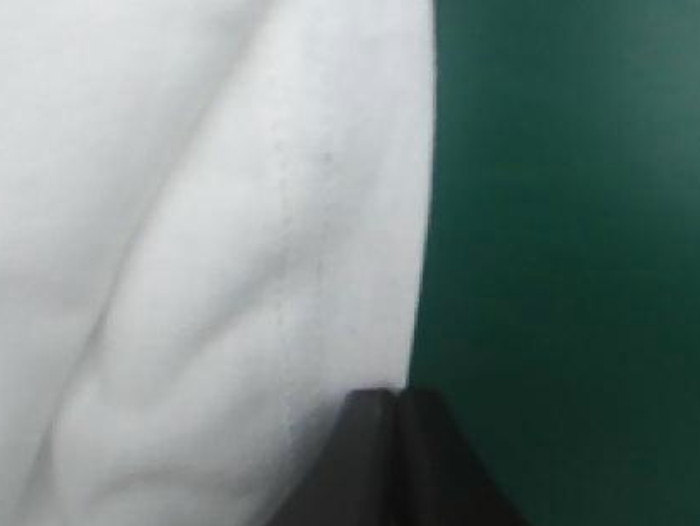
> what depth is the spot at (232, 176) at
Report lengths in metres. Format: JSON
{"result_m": 0.109}
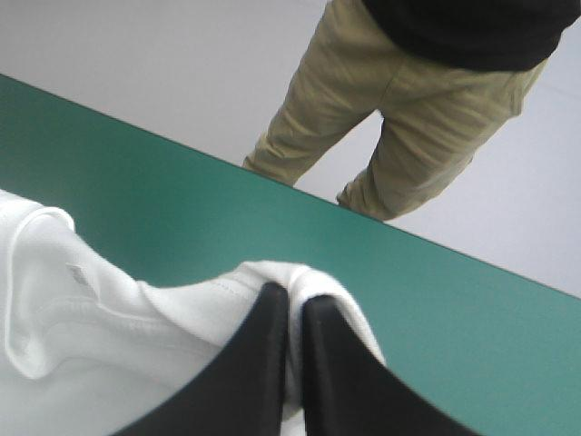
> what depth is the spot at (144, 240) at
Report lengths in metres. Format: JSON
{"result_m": 0.472}
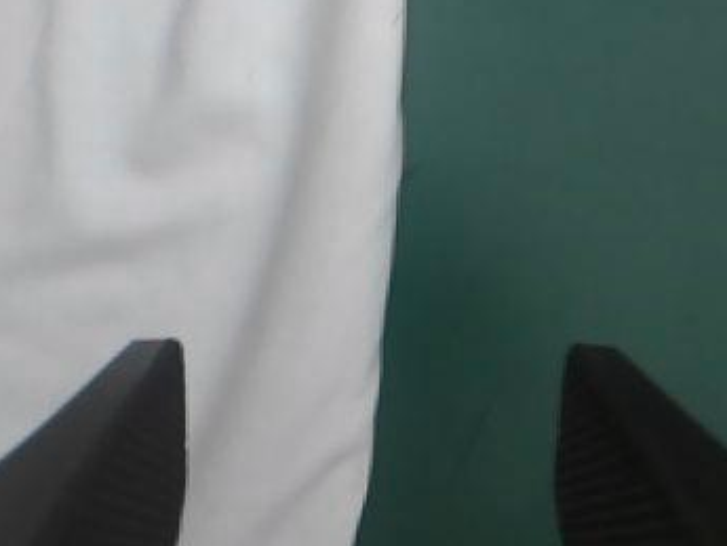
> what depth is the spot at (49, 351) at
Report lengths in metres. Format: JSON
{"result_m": 0.296}
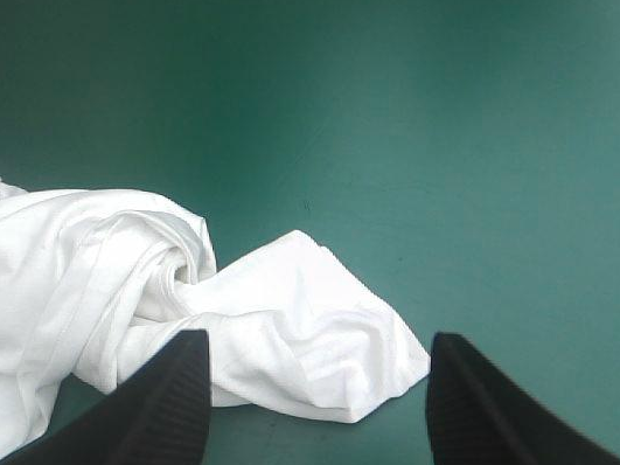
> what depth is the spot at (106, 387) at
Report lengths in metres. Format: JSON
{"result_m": 0.361}
